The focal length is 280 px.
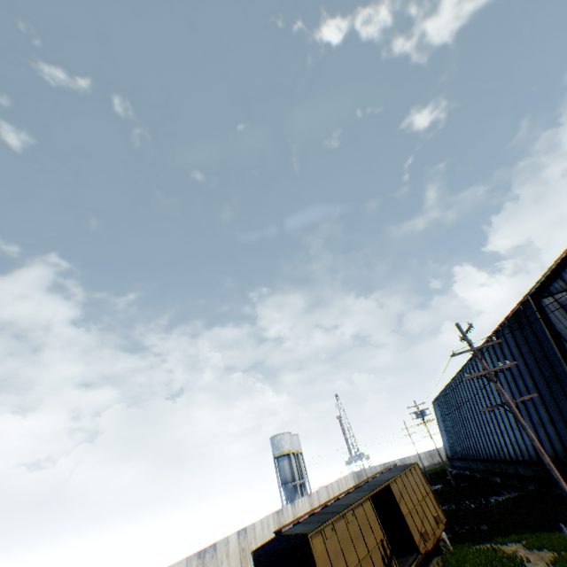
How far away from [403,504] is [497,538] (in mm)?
5499

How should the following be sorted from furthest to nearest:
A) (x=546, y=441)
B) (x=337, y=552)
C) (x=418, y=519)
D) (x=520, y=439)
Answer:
(x=520, y=439)
(x=546, y=441)
(x=418, y=519)
(x=337, y=552)

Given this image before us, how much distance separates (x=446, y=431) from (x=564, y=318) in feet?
132

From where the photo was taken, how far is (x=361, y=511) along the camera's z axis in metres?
13.1

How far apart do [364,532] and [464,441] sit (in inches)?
1448

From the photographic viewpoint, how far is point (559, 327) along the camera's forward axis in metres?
18.1

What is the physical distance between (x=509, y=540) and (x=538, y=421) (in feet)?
30.6

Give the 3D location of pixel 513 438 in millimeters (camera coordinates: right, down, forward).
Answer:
(20261, 13702, 24984)

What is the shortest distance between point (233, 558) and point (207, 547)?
103 inches

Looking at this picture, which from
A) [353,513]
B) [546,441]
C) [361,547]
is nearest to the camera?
[361,547]

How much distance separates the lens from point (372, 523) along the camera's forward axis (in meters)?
13.1

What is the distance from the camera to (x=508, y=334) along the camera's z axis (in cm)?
2269

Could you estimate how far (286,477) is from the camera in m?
48.3

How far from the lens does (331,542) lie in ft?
36.0

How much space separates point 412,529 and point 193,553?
11074mm

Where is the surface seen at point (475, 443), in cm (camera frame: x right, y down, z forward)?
(2381, 1985, 3519)

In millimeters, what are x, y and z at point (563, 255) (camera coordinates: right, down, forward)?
(19859, -1976, 20078)

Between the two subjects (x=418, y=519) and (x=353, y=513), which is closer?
(x=353, y=513)

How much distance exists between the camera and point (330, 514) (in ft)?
39.9

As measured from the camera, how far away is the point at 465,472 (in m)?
42.1

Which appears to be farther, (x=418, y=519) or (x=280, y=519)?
(x=280, y=519)

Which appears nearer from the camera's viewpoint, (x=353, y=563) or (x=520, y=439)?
(x=353, y=563)

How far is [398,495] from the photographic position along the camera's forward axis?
15820 millimetres
